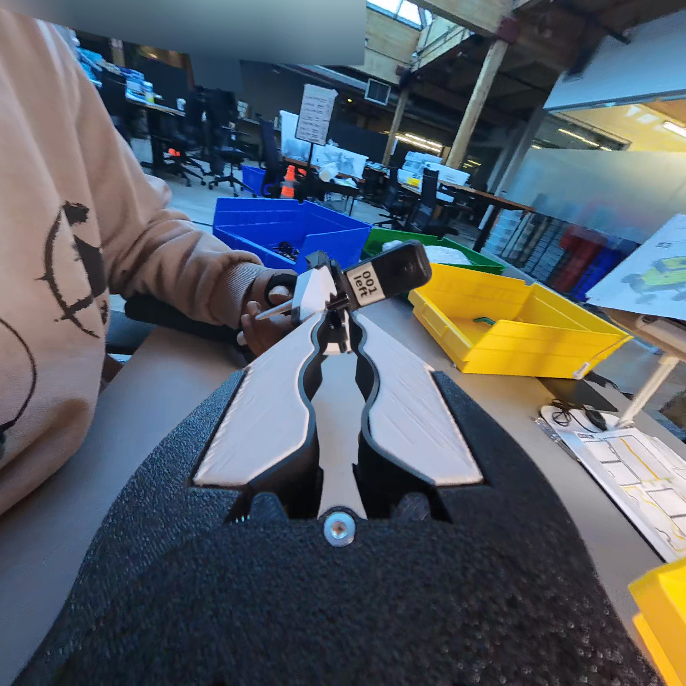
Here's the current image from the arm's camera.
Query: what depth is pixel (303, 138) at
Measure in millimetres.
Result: Its depth is about 2067 mm.
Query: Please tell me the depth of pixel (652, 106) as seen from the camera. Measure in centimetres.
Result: I'd say 357.5 cm.
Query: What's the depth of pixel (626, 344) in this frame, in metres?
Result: I'd estimate 3.147 m.
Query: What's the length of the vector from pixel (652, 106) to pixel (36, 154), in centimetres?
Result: They're about 598.3 cm apart.
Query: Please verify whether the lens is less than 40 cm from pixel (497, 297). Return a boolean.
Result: False
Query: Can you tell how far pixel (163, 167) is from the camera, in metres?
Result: About 4.177 m.
